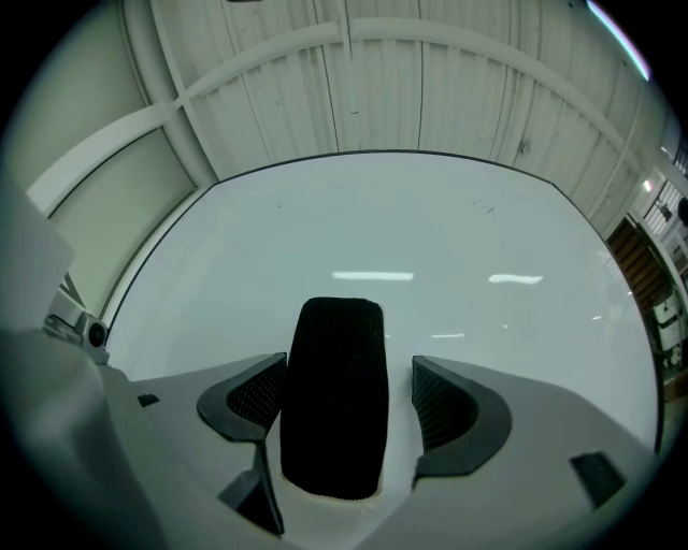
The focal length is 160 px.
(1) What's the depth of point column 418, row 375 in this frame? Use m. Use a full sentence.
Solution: Along the camera's viewing axis, point column 418, row 375 is 0.095 m out.
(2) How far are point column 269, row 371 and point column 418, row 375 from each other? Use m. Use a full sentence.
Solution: Point column 269, row 371 and point column 418, row 375 sit about 0.096 m from each other.
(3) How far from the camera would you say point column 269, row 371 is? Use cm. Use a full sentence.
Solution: From the lens, point column 269, row 371 is about 8.1 cm away.
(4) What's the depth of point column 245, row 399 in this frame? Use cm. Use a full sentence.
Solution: The z-distance from the camera to point column 245, row 399 is 5.6 cm.
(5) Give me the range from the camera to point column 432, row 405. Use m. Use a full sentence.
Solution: The distance from the camera to point column 432, row 405 is 0.074 m.
